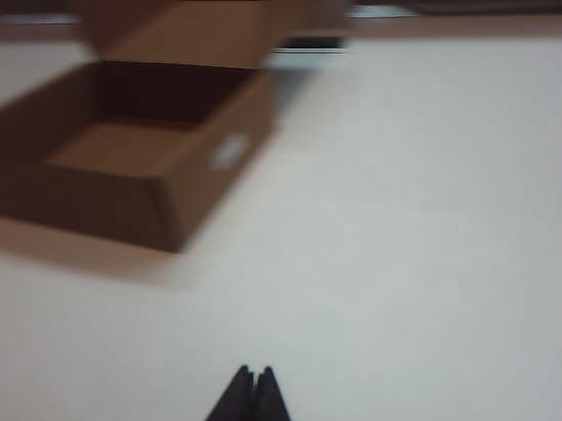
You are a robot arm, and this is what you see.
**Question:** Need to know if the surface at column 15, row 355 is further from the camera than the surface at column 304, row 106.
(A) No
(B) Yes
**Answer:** A

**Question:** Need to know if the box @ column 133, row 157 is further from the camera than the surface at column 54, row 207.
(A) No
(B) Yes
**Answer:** B

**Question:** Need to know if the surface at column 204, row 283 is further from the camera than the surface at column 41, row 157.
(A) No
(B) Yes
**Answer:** A

